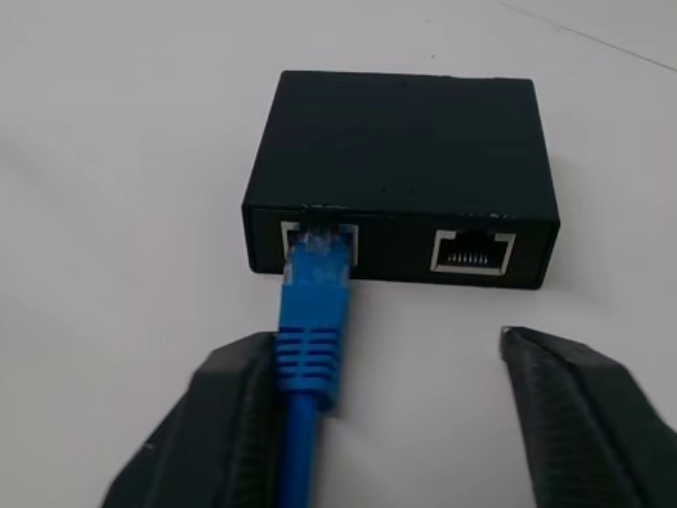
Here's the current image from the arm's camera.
How far away does point x=402, y=267 sit from the point where this was shot? Roughly is fine.
12 cm or so.
Tell me the distance between the camera and point x=237, y=349. Roughly is fine.
Point x=237, y=349 sits about 9 cm away.
distance from camera to point x=77, y=230? Roughly is fine.
Close to 13 cm.
